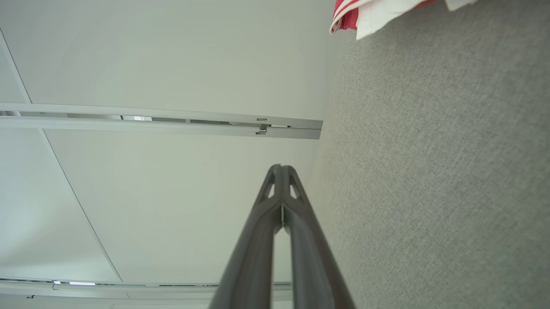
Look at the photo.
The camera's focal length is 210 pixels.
Pick the nearer of point [466, 165] and point [416, 63].
=> point [466, 165]
Given point [479, 38] and point [366, 148], return the one farther from the camera.
=> point [366, 148]
Point [456, 61] — depth? A rough figure will do.
=> 134 mm
Compute the depth of point [483, 120] in camera coordinates. A rough figure will do.
=> 118 mm
